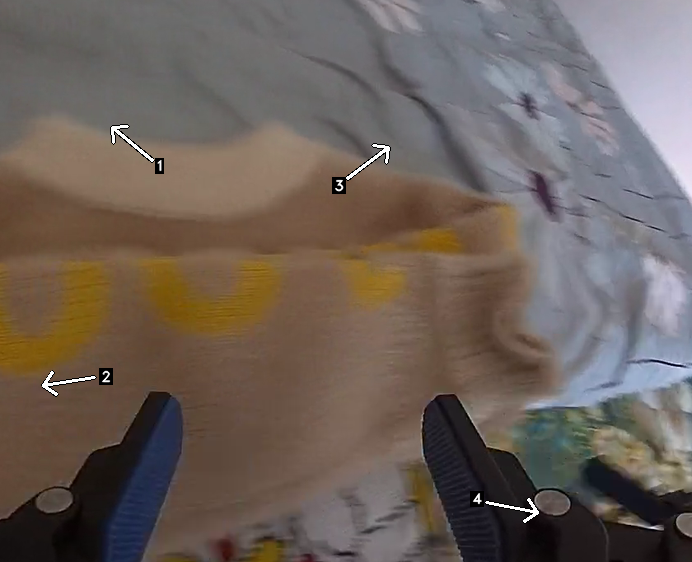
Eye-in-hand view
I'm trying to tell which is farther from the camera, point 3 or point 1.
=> Point 3
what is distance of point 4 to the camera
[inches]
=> 3.0 inches
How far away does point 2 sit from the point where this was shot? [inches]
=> 5.0 inches
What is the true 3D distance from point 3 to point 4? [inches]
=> 11.5 inches
